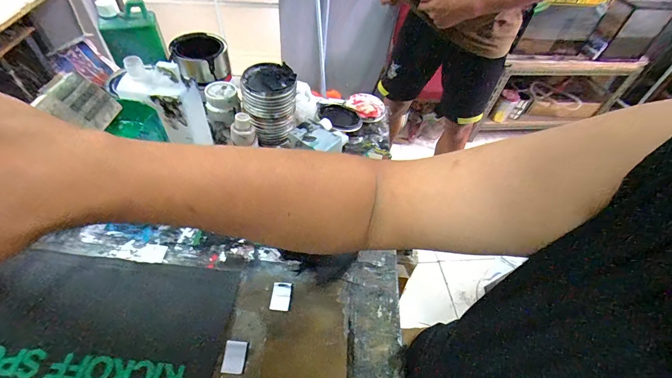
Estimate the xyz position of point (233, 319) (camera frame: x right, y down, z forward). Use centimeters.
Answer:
(-14.9, 19.1, 46.4)

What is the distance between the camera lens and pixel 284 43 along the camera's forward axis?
2030mm

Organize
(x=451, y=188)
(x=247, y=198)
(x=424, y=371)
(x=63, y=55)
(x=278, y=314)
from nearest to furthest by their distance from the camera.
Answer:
(x=247, y=198)
(x=451, y=188)
(x=424, y=371)
(x=278, y=314)
(x=63, y=55)

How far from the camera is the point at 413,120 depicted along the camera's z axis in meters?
1.978

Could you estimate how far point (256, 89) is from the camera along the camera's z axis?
0.578 m

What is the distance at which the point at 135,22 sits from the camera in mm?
583

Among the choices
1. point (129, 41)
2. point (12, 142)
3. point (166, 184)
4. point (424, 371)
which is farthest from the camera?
point (129, 41)

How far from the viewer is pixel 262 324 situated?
0.466 metres

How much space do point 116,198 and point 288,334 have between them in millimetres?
352

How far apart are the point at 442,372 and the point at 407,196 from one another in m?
0.278

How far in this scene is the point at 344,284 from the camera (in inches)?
20.25

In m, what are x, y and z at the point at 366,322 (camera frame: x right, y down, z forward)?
(0.046, 0.200, 0.480)

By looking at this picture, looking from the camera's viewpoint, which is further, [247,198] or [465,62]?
[465,62]

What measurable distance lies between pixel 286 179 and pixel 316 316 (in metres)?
0.308

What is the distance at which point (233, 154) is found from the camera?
0.231 metres

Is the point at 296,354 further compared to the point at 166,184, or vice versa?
the point at 296,354

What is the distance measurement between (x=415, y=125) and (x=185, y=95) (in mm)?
1712

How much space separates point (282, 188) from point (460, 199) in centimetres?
14.1

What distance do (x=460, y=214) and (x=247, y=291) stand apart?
0.358m

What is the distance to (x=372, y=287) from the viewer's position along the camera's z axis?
51.7cm

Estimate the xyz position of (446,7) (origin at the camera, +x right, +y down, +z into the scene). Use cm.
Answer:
(28.5, -46.8, 82.4)

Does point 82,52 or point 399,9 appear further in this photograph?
point 399,9

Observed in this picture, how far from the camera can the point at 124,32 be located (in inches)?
22.71
